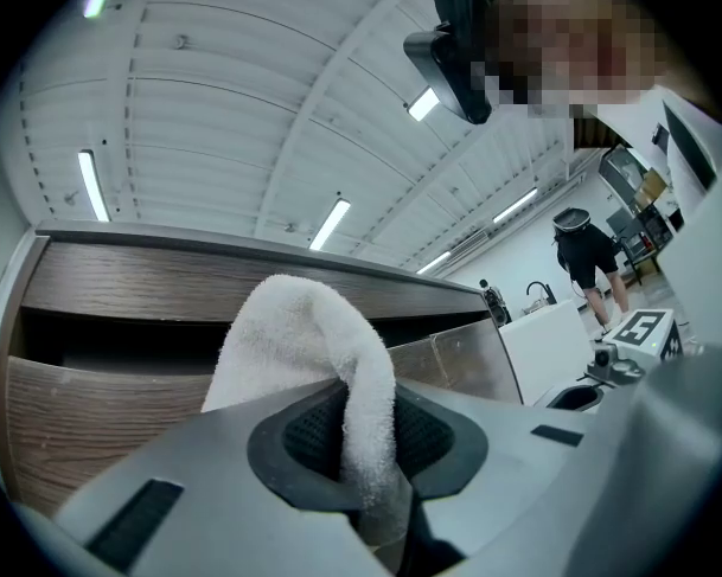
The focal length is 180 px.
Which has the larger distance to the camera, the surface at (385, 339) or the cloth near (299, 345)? I think the surface at (385, 339).
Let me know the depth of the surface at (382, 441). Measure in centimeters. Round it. That's 7 cm.
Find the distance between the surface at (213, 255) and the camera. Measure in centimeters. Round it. 11 cm, roughly.
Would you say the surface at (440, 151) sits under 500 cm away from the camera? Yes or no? yes
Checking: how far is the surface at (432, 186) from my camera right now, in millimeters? Around 2484 mm.
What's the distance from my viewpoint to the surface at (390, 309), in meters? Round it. It's about 0.20 m away.
